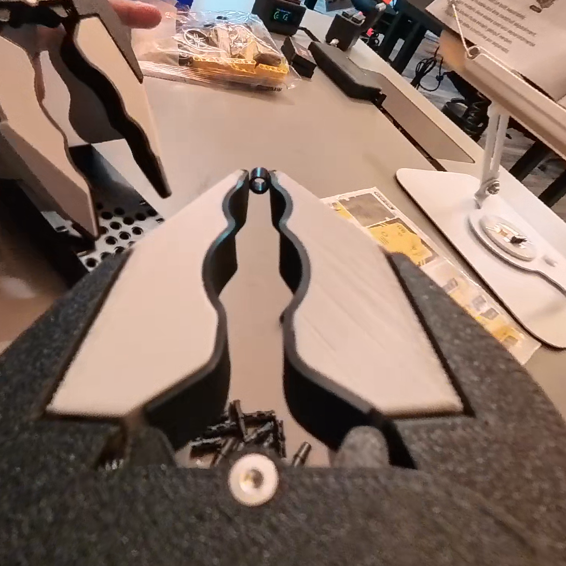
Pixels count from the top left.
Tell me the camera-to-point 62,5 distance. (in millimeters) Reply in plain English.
From the lens, point 62,5 is about 188mm away.
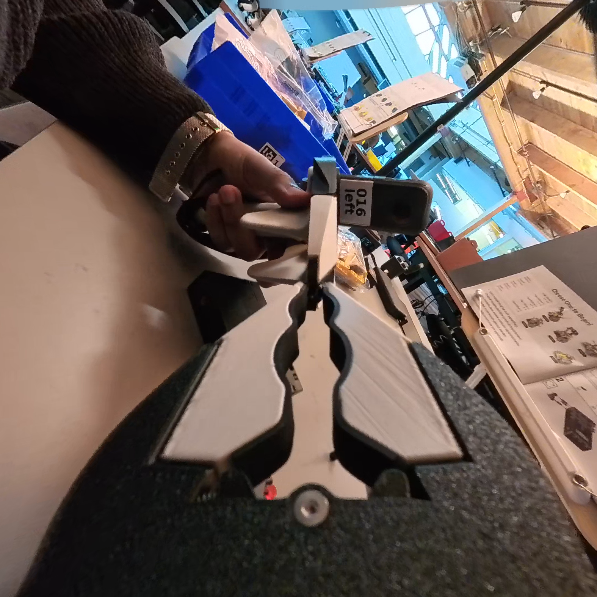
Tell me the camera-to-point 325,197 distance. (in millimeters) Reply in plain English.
From the lens, point 325,197 is about 186mm away.
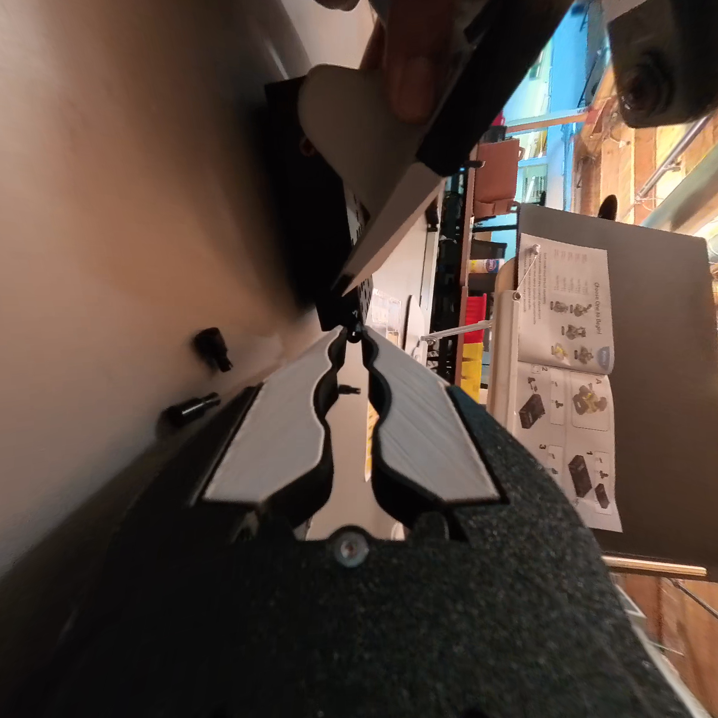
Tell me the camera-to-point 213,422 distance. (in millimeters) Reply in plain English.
From the lens, point 213,422 is about 83mm away.
